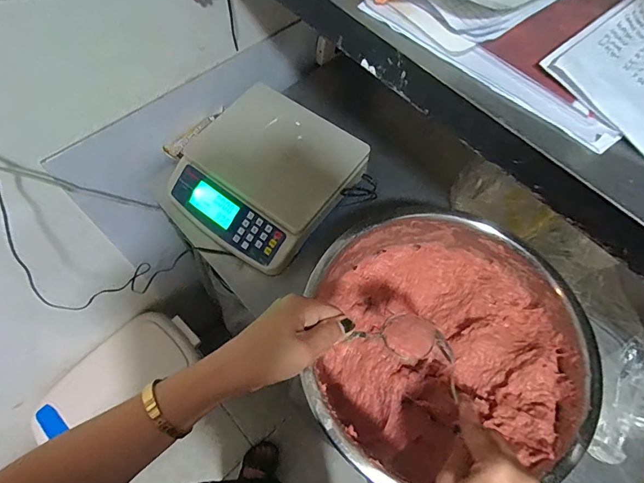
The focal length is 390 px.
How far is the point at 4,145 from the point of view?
525 mm

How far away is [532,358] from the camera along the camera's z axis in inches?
16.58

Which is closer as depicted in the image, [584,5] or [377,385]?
[584,5]

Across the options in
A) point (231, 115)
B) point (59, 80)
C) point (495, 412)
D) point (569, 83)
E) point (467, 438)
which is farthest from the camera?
point (231, 115)

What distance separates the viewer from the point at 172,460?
1.063m

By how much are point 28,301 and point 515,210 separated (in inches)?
28.60

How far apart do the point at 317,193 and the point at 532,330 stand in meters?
0.299

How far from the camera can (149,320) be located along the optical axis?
0.877 meters

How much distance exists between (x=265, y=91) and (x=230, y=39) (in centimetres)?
8.3

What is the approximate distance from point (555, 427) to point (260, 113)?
512mm

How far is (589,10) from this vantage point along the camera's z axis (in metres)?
0.340

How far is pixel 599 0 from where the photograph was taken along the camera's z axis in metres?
0.343

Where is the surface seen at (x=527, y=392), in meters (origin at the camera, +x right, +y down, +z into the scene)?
(0.208, 0.154, 0.414)

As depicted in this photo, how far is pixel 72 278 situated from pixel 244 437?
764mm

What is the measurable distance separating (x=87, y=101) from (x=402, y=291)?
46.9 centimetres

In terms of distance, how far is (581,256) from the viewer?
1.739ft

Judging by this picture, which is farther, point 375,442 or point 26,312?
point 26,312

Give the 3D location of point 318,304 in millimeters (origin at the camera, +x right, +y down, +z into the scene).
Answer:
(-4, 53, 330)

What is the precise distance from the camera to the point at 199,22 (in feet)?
1.594

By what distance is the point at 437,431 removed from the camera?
400 millimetres

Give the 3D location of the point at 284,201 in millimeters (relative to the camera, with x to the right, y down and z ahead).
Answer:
(-52, -53, 525)

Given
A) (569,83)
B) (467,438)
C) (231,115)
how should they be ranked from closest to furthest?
(569,83), (467,438), (231,115)

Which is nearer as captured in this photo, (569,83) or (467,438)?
(569,83)
